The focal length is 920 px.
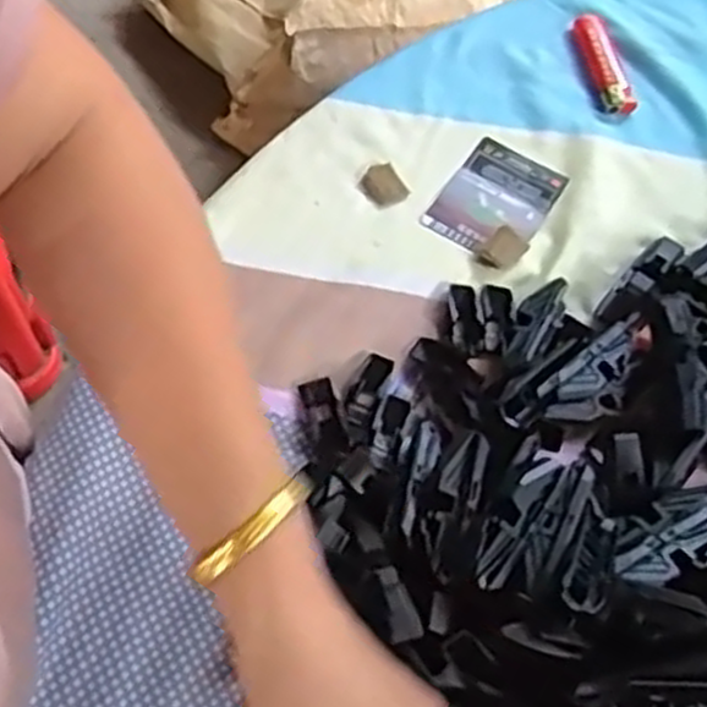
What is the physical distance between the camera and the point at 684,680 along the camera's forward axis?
16.87 inches

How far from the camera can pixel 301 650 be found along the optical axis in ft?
1.04

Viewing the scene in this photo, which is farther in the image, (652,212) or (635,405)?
(652,212)

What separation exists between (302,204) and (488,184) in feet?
0.39

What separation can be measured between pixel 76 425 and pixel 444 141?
30.0cm

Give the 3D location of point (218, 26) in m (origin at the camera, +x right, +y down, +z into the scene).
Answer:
(-0.240, -0.579, 1.584)

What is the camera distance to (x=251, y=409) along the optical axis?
0.33m

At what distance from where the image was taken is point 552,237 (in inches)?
22.38

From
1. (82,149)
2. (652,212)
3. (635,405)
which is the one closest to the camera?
(82,149)

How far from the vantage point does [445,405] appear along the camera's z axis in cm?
51.0

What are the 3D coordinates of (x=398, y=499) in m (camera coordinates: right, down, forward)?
(0.021, 0.072, 0.470)

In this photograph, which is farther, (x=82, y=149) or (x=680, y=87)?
(x=680, y=87)

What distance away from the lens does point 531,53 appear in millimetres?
645

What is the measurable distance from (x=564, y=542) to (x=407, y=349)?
0.14 m

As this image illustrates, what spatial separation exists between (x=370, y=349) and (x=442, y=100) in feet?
0.66

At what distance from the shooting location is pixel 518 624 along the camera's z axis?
430 millimetres

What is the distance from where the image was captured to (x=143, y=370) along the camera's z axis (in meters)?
0.34

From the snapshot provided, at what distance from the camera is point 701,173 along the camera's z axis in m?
0.61

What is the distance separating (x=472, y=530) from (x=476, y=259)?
17.2 cm

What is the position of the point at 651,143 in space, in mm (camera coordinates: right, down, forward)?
(194, -139, 621)

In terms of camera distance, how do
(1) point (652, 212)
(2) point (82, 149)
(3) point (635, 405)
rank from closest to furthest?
1. (2) point (82, 149)
2. (3) point (635, 405)
3. (1) point (652, 212)

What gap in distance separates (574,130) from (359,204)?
0.523 ft
